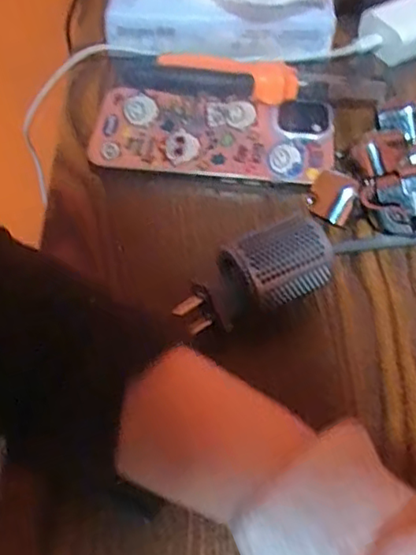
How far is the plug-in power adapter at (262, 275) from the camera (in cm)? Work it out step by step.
Edges: (172, 313), (329, 239)
True span ≈ 8.1 cm
Apparent span = sqrt((329 - 172)^2 + (313 - 239)^2) = 174 px
Focal length ≈ 610 px
Distance = focal length * true span / apparent span = 610 * 8.1 / 174 = 28.4 cm
